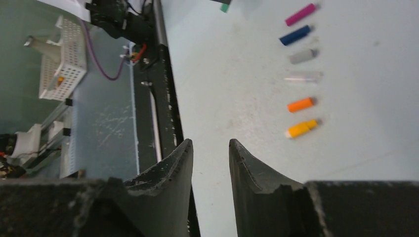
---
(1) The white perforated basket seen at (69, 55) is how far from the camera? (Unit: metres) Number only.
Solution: 0.752
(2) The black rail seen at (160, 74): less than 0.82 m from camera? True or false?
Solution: true
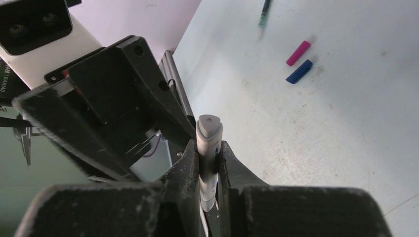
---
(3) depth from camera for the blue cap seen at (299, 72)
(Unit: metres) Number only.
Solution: 0.307
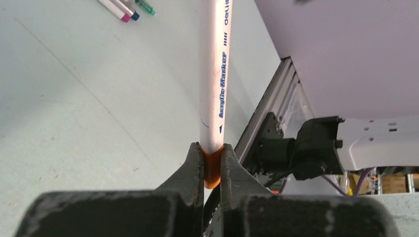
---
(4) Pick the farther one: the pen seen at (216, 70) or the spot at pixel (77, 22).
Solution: spot at pixel (77, 22)
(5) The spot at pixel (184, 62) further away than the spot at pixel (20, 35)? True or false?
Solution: true
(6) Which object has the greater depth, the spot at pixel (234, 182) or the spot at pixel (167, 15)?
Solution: spot at pixel (167, 15)
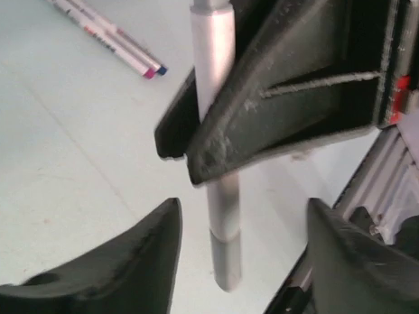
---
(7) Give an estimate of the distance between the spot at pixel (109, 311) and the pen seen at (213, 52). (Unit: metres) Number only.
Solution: 0.078
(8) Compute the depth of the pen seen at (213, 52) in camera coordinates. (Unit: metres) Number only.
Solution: 0.119
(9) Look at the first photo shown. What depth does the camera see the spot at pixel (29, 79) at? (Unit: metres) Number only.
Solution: 1.393
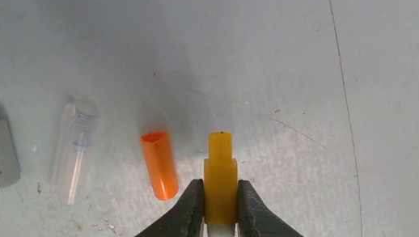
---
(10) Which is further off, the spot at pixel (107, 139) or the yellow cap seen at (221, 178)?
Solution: spot at pixel (107, 139)
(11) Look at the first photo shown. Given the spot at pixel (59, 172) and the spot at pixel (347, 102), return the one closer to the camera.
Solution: spot at pixel (347, 102)
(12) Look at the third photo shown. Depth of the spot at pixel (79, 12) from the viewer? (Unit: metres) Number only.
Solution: 0.240
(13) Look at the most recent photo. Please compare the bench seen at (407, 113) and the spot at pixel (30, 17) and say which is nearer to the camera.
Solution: spot at pixel (30, 17)
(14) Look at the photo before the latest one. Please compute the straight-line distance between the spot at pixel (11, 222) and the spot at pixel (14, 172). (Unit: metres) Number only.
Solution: 0.033
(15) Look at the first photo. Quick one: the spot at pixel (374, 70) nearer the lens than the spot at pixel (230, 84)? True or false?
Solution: true
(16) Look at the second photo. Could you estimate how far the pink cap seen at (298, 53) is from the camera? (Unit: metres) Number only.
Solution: 0.315
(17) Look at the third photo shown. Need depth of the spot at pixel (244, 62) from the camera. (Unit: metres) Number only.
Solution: 0.462
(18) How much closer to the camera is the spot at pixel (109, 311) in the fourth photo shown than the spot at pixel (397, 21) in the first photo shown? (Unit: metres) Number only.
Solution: 0.163
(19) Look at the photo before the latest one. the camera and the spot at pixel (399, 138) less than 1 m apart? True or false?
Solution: true
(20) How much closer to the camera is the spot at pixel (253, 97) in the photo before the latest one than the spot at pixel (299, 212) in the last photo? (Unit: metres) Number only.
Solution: 0.056
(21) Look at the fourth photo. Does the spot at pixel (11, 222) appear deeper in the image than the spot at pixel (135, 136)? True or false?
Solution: false
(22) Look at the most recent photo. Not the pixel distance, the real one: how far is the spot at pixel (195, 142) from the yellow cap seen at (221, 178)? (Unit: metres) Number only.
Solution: 0.036
